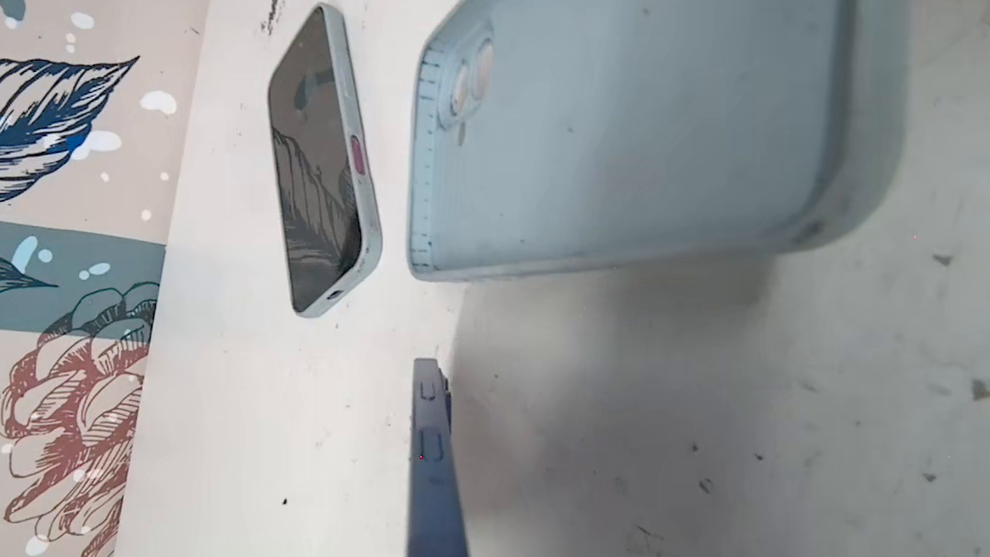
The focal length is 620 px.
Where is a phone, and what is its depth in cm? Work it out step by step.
Pixel: (330, 218)
Edges: (306, 20), (339, 297)
Size in pixels = √((339 - 306)² + (297 - 20)²) = 279 px
Real size ≈ 15.1 cm
Depth = focal length × real size / size in pixels = 620 × 15.1 / 279 = 33.6 cm
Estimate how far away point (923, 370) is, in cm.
12.9
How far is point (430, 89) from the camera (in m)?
0.210
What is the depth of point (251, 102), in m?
0.426
